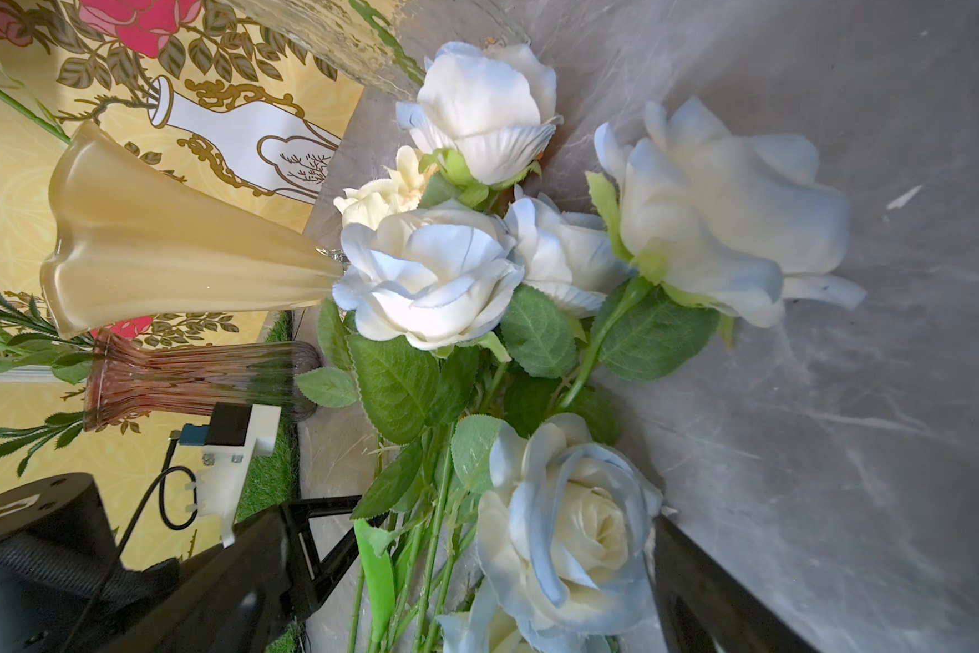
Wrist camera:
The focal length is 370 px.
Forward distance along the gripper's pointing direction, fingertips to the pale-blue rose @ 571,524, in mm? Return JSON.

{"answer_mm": 35}

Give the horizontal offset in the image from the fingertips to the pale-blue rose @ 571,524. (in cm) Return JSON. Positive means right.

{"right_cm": 4.3}

